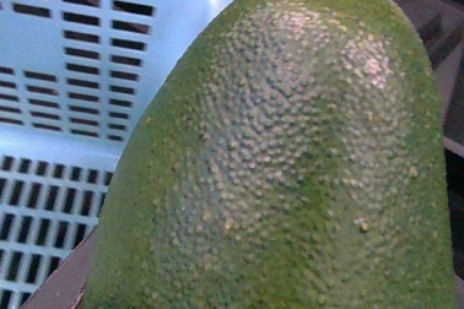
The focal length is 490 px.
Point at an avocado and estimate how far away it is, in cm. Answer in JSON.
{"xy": [273, 270], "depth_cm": 5.9}
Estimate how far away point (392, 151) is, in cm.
6.4
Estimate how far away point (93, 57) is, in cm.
32.6
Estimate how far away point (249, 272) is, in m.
0.060
